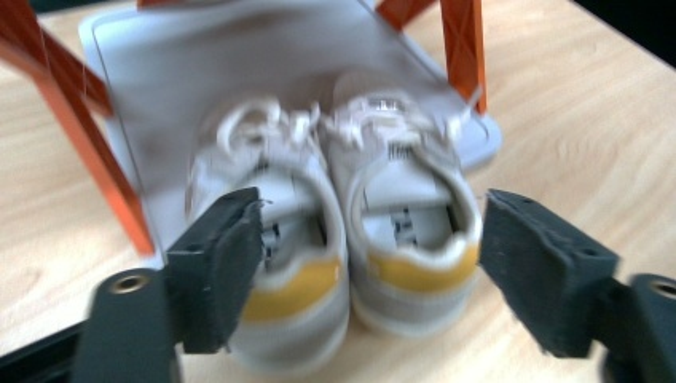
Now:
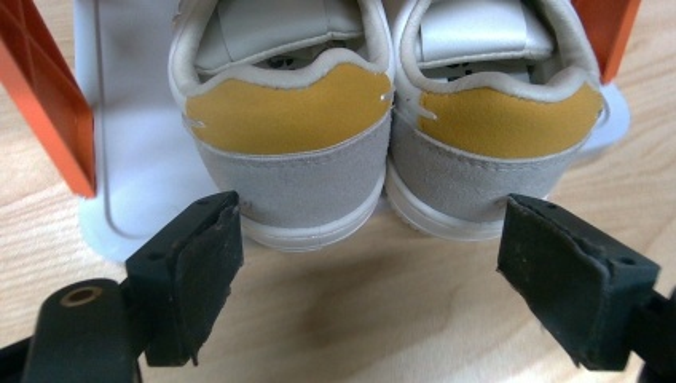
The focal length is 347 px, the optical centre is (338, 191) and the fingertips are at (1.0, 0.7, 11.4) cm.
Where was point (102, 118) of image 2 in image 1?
[145, 200]
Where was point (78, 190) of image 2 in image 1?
[143, 253]
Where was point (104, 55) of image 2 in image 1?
[135, 157]
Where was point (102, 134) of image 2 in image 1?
[148, 211]
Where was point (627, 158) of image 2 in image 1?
[509, 162]
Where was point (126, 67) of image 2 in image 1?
[154, 164]
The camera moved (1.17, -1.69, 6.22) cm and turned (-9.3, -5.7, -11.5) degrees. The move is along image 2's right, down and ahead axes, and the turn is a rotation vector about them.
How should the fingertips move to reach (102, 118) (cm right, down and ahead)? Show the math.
In image 1: (145, 200)
Lens distortion: small
Without the rotation = (145, 200) rotated by (9.3, 5.7, 11.5) degrees = (192, 110)
Shift in x = 192 − 102 = 90 px
Pixels from centre = 192 − 338 = -146 px
Depth = (focal length × move right − pixels from centre × move ahead) ÷ shift = (347 × 1.17 − (-146) × 6.22) ÷ 90 = (405.99 − (-908.12)) ÷ 90 = 1314.11 ÷ 90 = 14.6 cm
Right of the camera = (x − centre x) × depth ÷ focal length = (102 − 338) × 14.6 ÷ 347 = -9.9 cm
Down from the camera = (y − centre y) × depth ÷ focal length = (118 − 191) × 14.6 ÷ 347 = -3.1 cm
From the fingertips = (right, down, depth) − fingertips = (-9.9, -3.1, 14.6) − (1.0, 0.7, 11.4) = (-10.9, -3.8, 3.2) cm
Between the fingers? no
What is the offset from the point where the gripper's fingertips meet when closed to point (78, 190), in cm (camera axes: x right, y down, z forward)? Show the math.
In image 1: (143, 253)
Lens distortion: small
Without the rotation = (143, 253) rotated by (9.3, 5.7, 11.5) degrees = (185, 160)
Shift in x = 185 − 78 = 107 px
Pixels from centre = 185 − 338 = -153 px
Depth = (focal length × move right − pixels from centre × move ahead) ÷ shift = (347 × 1.17 − (-153) × 6.22) ÷ 107 = (405.99 − (-951.66)) ÷ 107 = 1357.65 ÷ 107 = 12.7 cm
Right of the camera = (x − centre x) × depth ÷ focal length = (78 − 338) × 12.7 ÷ 347 = -9.5 cm
Down from the camera = (y − centre y) × depth ÷ focal length = (190 − 191) × 12.7 ÷ 347 = 0.0 cm
From the fingertips = (right, down, depth) − fingertips = (-9.5, 0.0, 12.7) − (1.0, 0.7, 11.4) = (-10.5, -0.7, 1.3) cm
Between the fingers? no
